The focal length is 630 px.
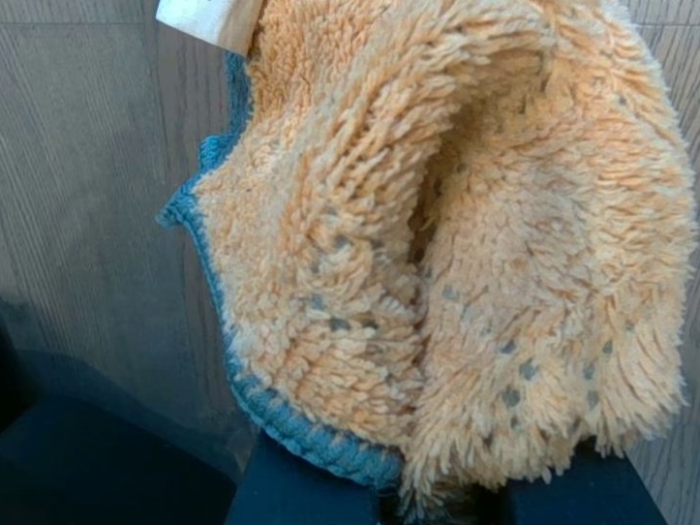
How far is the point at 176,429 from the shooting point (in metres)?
0.537

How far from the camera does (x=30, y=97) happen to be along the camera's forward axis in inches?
16.25

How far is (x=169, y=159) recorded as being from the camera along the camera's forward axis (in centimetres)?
42.8

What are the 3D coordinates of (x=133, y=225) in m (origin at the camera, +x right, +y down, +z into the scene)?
(-0.157, -0.028, 0.452)

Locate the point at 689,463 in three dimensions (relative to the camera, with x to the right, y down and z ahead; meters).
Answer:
(0.291, 0.172, 0.525)

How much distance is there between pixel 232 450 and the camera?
54.4cm

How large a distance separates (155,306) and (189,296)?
2.9 cm

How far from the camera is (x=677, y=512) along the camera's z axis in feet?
1.808

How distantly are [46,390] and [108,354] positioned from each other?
73 mm

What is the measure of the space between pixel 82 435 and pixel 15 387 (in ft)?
0.326

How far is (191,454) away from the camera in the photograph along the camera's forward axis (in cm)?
54.5

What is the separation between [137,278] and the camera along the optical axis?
47.2cm

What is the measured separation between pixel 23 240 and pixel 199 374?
0.167 metres

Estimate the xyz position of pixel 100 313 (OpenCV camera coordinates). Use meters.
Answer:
(-0.196, 0.039, 0.488)

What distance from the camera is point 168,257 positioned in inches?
18.22

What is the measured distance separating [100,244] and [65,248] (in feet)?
0.090

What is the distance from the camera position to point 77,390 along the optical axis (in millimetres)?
525
